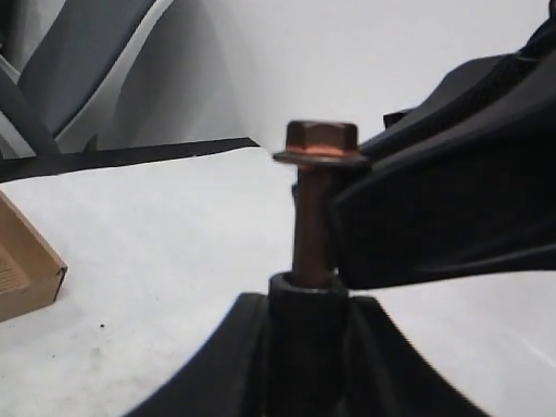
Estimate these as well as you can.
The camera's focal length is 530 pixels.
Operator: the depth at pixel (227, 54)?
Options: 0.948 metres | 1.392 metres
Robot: 0.948 metres
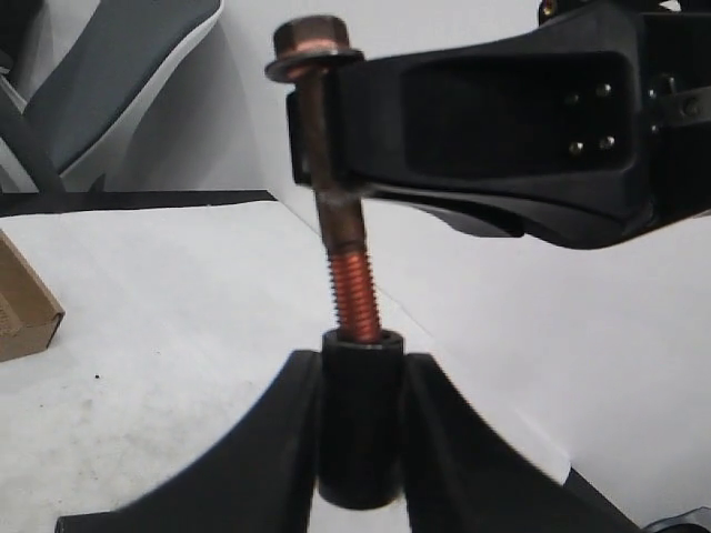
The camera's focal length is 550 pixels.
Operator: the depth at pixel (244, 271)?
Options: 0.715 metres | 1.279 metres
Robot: 0.715 metres
